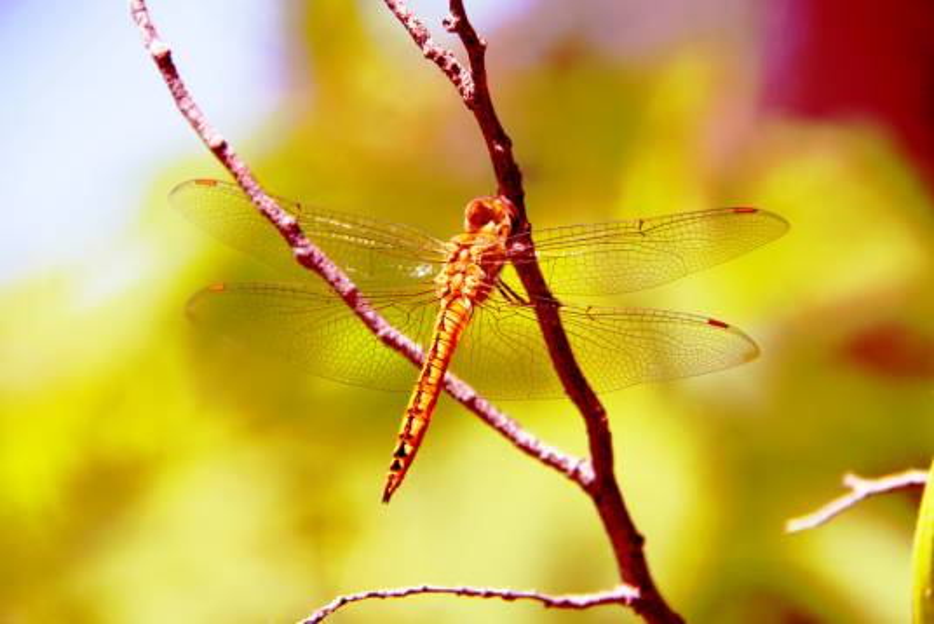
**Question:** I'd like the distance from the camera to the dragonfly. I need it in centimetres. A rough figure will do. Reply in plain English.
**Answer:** Close to 19 cm.

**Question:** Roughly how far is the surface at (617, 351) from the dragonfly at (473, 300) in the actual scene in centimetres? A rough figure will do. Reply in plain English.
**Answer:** Just about 2 cm.

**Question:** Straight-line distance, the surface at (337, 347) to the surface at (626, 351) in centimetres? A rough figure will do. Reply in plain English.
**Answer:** About 4 cm apart.

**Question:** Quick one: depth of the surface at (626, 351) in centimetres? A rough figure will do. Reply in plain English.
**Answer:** I'd say 18 cm.

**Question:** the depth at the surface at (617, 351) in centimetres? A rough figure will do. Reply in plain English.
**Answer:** Maybe 18 cm.

